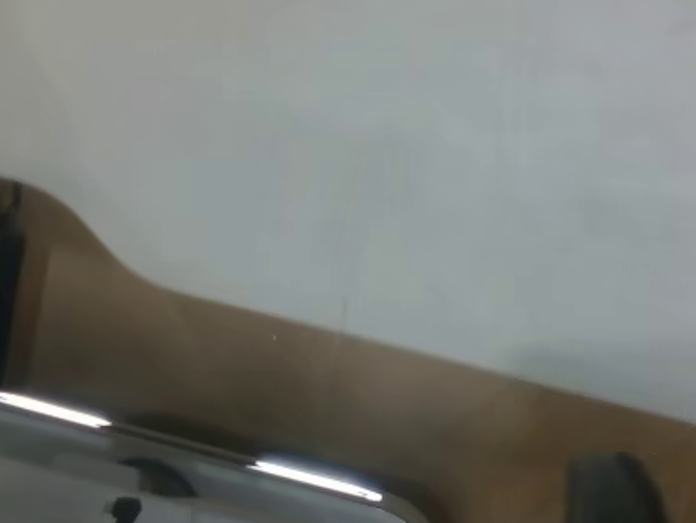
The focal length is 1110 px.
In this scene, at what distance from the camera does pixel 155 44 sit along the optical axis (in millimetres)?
406

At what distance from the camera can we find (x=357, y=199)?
39.4 centimetres

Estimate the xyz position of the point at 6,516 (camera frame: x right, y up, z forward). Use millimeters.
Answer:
(-215, -161, 712)

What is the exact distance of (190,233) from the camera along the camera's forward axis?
1.314 ft

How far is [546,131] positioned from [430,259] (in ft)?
0.197

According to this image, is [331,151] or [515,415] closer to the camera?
[331,151]

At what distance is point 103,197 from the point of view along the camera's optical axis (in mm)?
405

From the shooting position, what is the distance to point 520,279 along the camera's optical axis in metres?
0.386

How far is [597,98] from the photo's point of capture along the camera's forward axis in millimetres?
387

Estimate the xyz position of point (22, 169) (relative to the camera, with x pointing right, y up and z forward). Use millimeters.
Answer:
(-118, 34, 409)

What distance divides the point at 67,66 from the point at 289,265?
0.110 metres

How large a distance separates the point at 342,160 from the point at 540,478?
35.44 inches

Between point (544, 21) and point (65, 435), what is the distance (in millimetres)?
619

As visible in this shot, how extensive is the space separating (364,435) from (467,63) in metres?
0.903

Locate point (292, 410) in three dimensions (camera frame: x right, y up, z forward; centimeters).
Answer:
(-6.2, -16.9, 126.5)

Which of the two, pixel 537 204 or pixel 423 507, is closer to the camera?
pixel 537 204

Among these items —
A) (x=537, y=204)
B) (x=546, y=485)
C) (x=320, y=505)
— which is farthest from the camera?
(x=546, y=485)

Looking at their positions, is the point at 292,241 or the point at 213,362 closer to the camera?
the point at 292,241

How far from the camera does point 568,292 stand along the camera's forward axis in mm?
384

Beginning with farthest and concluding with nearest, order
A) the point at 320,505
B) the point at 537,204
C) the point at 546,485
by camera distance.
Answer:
the point at 546,485 → the point at 320,505 → the point at 537,204

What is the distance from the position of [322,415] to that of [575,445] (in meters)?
0.282

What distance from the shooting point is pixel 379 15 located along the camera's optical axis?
0.397 m

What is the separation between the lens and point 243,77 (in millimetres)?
402
